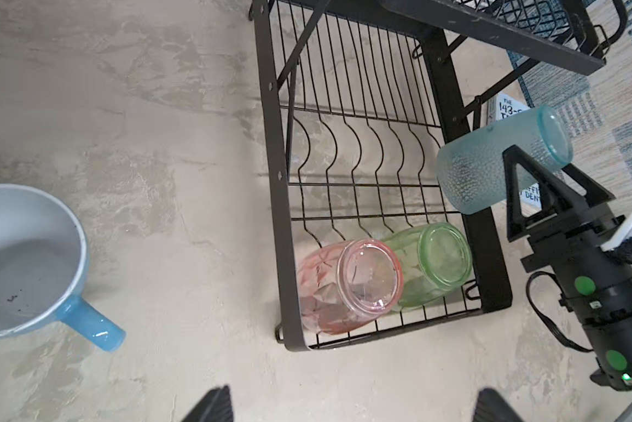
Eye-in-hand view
Quick one: left or right to back the gripper off from the light-blue mug?
[A] right
[B] left
A
Going by the photo, to move the light-blue mug to where the green cup is, would you go right or left?
[A] right
[B] left
A
